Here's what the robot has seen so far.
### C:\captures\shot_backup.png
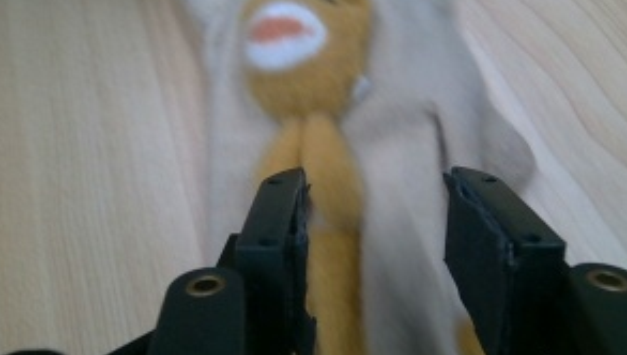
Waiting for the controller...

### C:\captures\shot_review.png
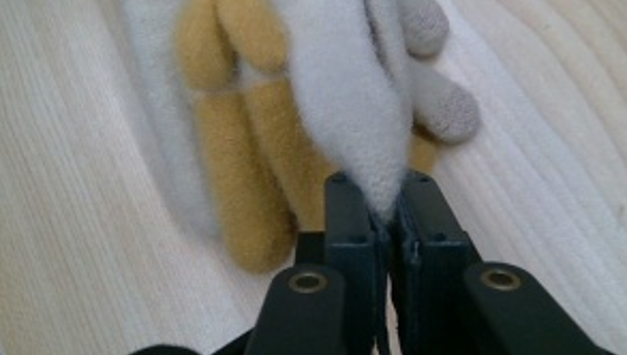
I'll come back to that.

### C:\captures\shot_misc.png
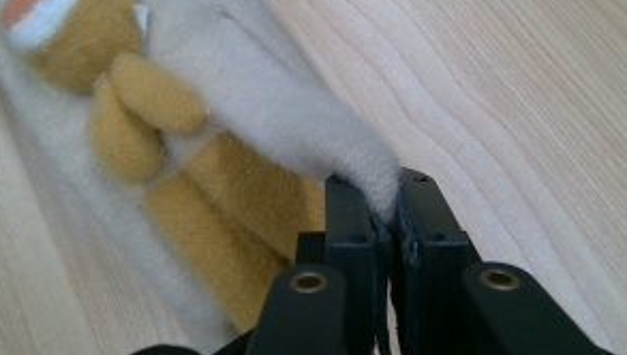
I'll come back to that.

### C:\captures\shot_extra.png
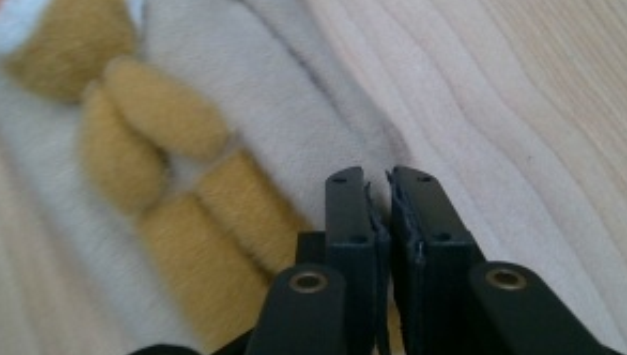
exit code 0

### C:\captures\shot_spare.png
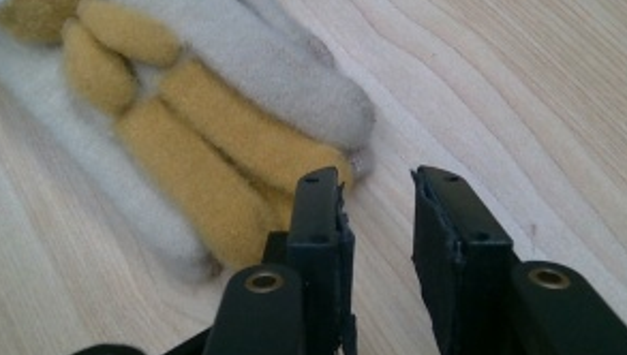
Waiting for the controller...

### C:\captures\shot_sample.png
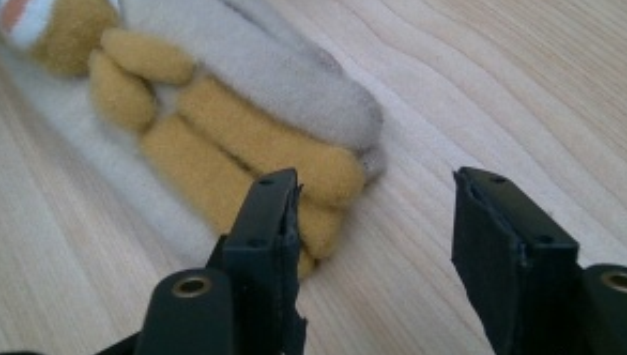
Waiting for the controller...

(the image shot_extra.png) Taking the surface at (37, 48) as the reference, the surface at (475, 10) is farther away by 8 centimetres.
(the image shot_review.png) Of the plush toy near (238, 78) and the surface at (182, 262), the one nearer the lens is the plush toy near (238, 78).
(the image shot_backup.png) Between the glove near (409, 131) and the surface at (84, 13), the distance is 18 centimetres.
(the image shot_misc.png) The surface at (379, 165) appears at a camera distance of 10 centimetres.
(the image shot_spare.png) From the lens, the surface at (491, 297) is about 7 centimetres away.
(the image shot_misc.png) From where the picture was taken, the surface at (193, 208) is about 14 centimetres away.
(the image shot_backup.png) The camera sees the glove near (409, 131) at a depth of 12 centimetres.
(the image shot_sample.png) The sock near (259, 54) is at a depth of 16 centimetres.
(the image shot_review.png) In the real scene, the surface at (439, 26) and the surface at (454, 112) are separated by 4 centimetres, point to point.
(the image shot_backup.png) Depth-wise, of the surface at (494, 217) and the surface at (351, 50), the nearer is the surface at (494, 217).
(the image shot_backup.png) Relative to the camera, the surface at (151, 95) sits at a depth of 20 centimetres.
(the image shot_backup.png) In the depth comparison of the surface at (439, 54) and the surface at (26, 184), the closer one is the surface at (439, 54).
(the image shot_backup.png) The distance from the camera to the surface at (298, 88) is 14 centimetres.
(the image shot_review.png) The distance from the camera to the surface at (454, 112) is 17 centimetres.
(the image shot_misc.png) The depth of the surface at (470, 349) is 7 centimetres.
